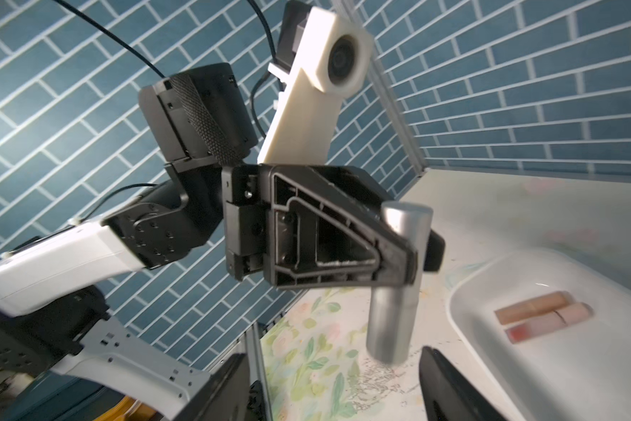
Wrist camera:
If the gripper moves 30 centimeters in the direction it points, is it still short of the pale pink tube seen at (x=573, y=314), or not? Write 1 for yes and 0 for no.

0

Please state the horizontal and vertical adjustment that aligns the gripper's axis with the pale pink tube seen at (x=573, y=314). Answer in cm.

Right 31.0 centimeters, down 14.5 centimeters.

